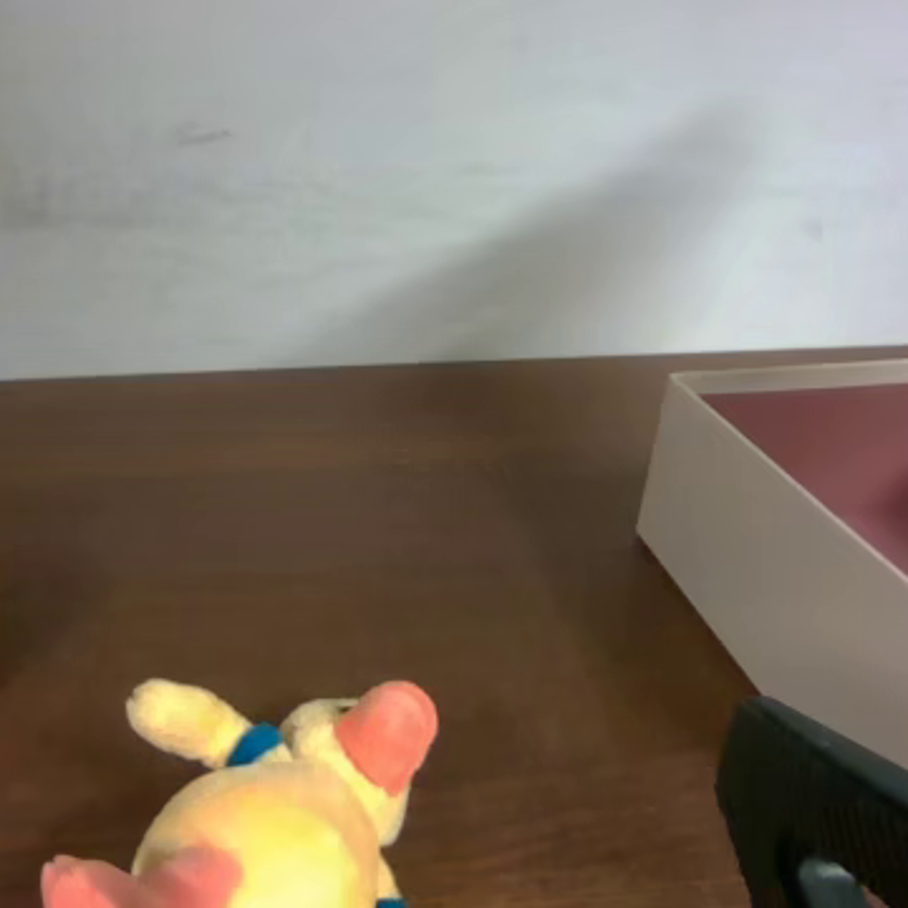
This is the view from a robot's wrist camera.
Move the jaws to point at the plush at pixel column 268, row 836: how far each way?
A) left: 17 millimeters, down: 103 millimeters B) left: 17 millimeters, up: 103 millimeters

A

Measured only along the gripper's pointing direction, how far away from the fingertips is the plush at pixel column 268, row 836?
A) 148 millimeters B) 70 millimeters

B

